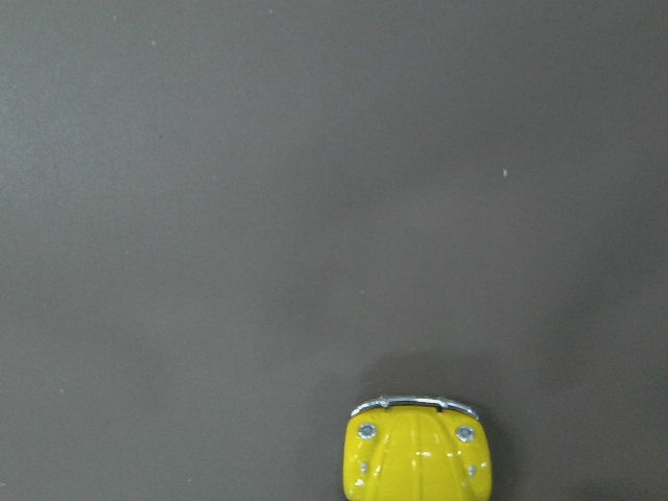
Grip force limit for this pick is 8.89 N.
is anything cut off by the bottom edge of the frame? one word Yes
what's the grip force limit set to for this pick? 8.89 N
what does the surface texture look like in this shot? It's mostly smooth and plain, with a few tiny pale specks.
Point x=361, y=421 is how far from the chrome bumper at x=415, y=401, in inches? 0.9 inches
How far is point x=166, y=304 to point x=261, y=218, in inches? 1.9 inches
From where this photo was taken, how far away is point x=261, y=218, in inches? 7.1 inches
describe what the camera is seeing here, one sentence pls A glossy yellow toy car with a chrome bumper sits on a plain dark grey-brown surface, partly cut off at the bottom of the frame.
